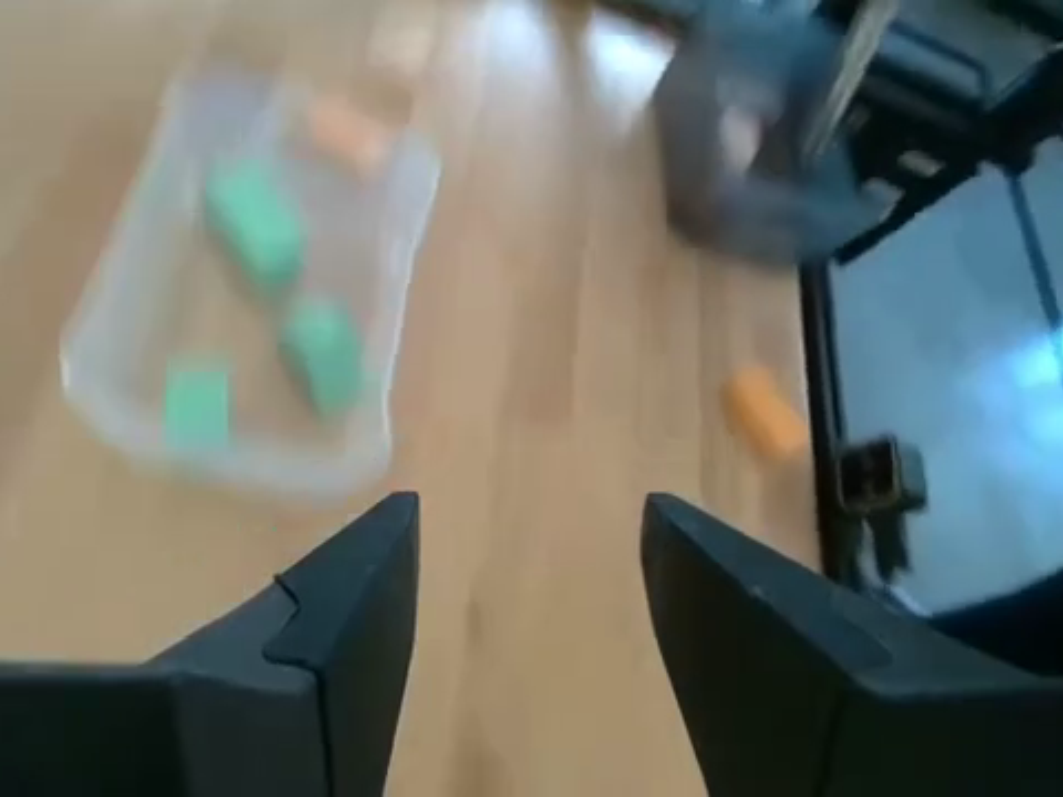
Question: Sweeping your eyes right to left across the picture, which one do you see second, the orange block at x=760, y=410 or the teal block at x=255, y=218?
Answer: The teal block

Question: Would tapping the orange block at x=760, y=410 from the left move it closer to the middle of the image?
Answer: No

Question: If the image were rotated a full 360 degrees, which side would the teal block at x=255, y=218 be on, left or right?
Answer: Left

